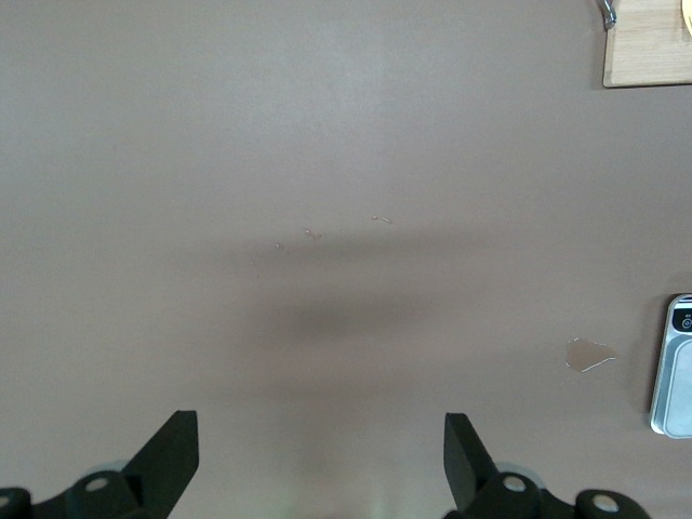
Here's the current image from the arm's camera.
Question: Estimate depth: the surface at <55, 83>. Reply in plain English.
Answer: Looking through the camera, the surface at <55, 83> is about 18.5 in away.

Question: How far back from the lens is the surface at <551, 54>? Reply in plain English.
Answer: The surface at <551, 54> sits 18.5 in from the camera.

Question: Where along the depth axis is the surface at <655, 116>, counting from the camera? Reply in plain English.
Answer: Looking through the camera, the surface at <655, 116> is about 19.2 in away.

